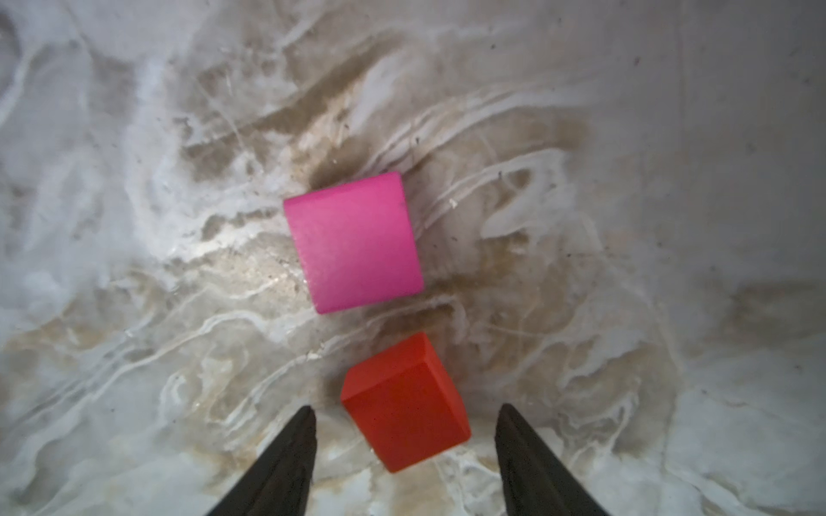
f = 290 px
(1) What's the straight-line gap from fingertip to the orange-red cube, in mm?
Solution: 14
